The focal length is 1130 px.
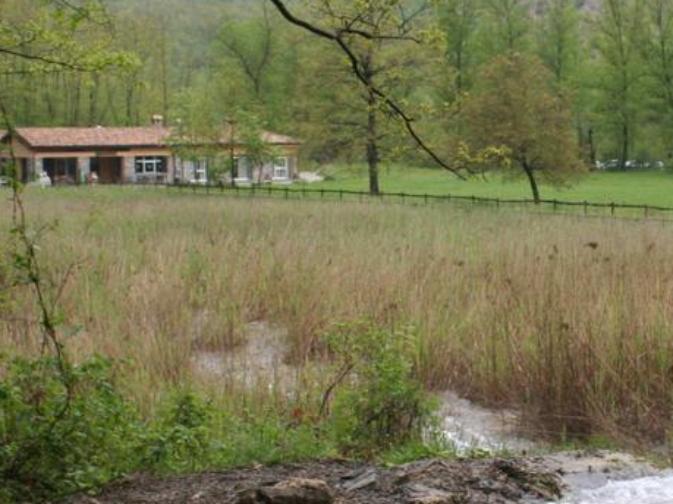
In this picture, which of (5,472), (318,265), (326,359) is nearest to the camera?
(5,472)

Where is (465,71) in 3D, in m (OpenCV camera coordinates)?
(7.10, -9.98, 61.74)

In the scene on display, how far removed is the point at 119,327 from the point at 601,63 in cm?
5771

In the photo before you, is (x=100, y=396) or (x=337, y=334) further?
(x=337, y=334)

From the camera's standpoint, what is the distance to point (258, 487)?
7019 mm

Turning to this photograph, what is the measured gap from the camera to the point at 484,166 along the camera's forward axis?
8.20 meters

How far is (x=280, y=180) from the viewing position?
69.4 m

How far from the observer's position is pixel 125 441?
8.10 metres

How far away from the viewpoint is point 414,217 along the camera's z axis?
98.3ft

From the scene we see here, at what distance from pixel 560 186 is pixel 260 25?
3148 centimetres

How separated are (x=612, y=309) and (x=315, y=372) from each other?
348 cm

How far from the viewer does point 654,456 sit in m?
10.3

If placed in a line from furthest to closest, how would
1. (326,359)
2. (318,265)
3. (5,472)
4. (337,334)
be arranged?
(318,265) > (326,359) > (337,334) > (5,472)

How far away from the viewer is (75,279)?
56.4 ft

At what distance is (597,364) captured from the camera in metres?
11.8

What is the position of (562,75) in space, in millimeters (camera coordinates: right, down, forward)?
(13684, -10756, 67425)

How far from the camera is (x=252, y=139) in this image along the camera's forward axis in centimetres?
5465

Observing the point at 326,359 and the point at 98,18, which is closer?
the point at 98,18

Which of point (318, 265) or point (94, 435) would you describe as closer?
point (94, 435)

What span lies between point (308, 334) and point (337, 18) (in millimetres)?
6759

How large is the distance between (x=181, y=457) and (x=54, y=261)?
12.4 m

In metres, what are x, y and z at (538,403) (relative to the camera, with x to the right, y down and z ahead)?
(2.11, 1.59, 11.64)

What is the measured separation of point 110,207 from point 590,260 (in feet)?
76.2
